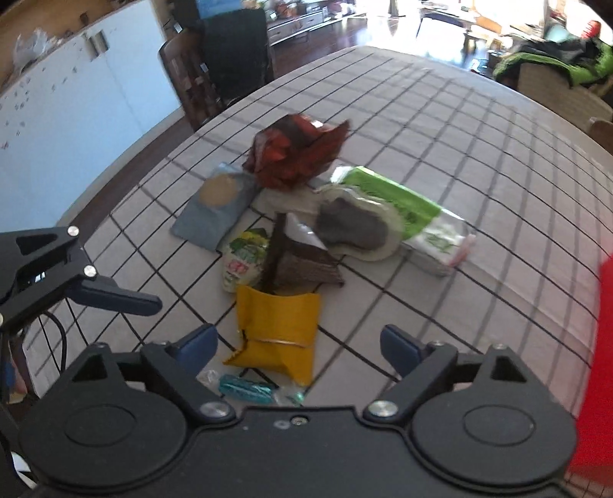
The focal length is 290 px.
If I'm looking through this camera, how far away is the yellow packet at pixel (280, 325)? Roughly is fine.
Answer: 16 cm.
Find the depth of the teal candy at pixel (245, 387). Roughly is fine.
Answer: 16 cm.
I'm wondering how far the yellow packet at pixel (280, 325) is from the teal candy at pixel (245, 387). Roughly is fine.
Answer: 5 cm.
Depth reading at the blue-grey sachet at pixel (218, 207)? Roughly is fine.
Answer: 23 cm.
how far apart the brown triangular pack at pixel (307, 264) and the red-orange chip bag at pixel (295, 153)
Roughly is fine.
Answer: 8 cm.
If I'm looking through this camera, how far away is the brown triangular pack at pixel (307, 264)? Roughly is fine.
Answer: 18 cm.
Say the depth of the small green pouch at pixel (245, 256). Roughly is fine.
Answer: 20 cm.
